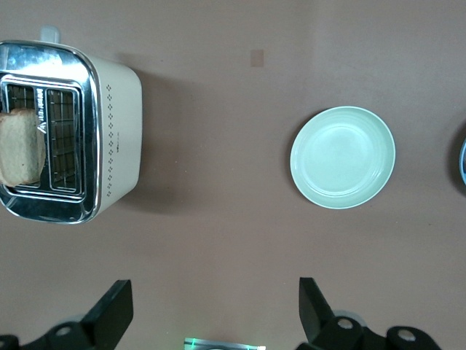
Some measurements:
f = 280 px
As seen in the photo, from the gripper the toaster is off to the left.
To line up with the gripper, the bread must be moved to the right in this image.
